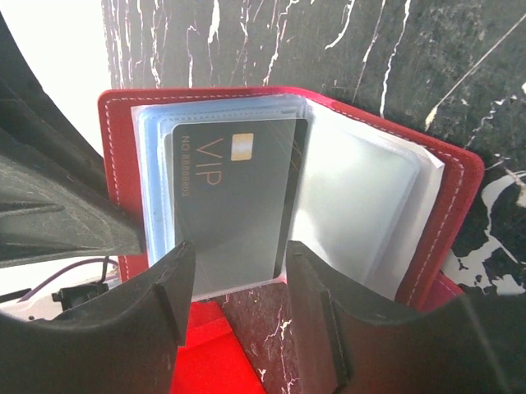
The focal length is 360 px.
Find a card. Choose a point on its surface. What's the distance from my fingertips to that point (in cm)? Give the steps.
Where the fingertips would meet: pixel (240, 246), depth ≈ 14.9 cm
Card: pixel (237, 158), depth ≈ 13.8 cm
Ahead = object depth − fingertip depth = 13.8 − 14.9 = -1.1 cm
Right of the fingertips ≈ -0.1 cm
Down from the fingertips ≈ -3.5 cm
Distance = √(ahead² + right² + down²) = √((-1.1)² + (-0.1)² + (-3.5)²) = 3.7 cm
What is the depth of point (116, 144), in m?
0.133
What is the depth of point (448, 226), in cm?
10.3
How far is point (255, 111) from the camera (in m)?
0.132
